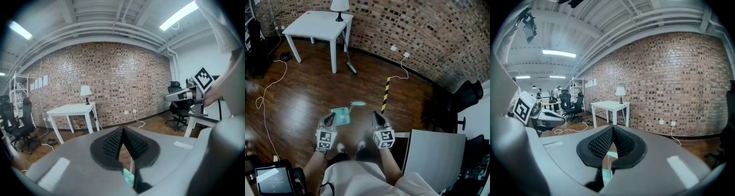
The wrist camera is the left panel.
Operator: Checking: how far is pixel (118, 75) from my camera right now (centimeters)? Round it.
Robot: approximately 137cm
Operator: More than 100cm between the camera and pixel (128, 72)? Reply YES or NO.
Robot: YES
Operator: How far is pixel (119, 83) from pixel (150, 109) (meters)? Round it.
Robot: approximately 1.29m
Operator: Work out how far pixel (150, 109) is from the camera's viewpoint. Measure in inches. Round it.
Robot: approximately 69in
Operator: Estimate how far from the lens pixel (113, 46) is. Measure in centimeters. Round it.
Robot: approximately 125cm
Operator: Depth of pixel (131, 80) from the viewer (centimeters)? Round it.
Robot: approximately 148cm
